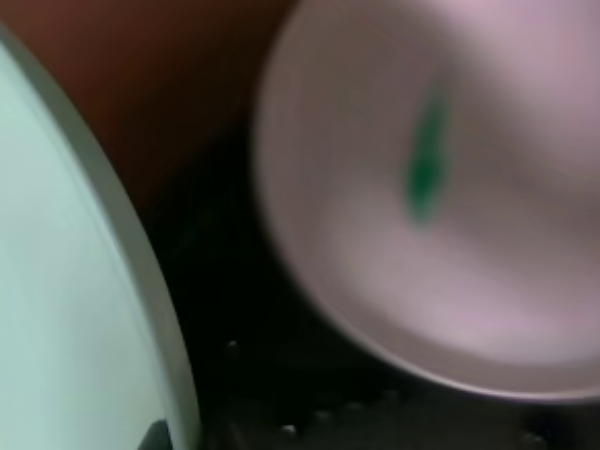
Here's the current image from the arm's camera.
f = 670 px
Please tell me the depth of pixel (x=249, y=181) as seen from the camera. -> 28.9 cm
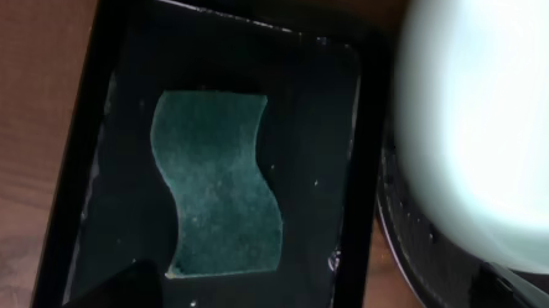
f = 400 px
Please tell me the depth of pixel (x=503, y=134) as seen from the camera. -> 16.0 cm
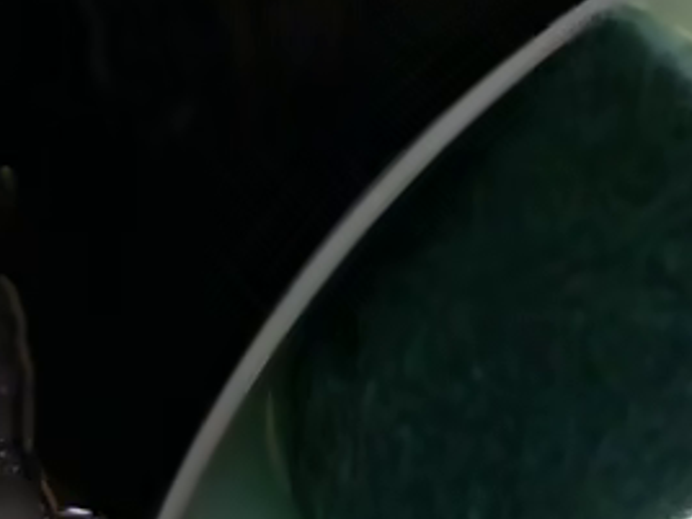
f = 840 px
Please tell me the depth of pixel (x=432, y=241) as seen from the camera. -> 8.4 cm
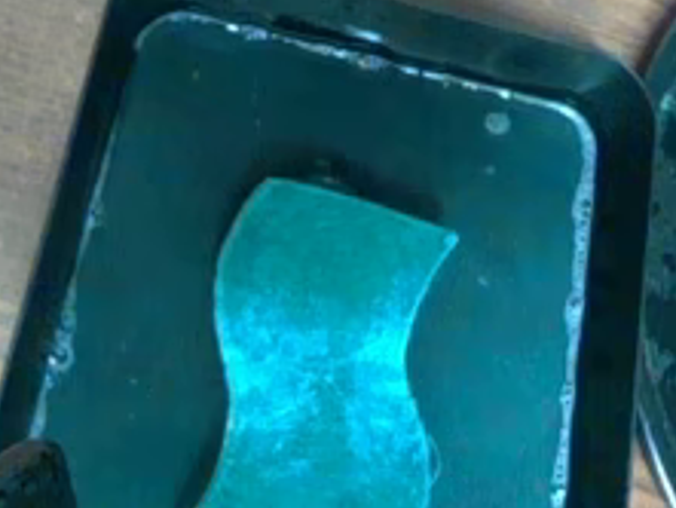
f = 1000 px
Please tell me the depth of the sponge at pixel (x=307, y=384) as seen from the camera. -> 30.9 cm
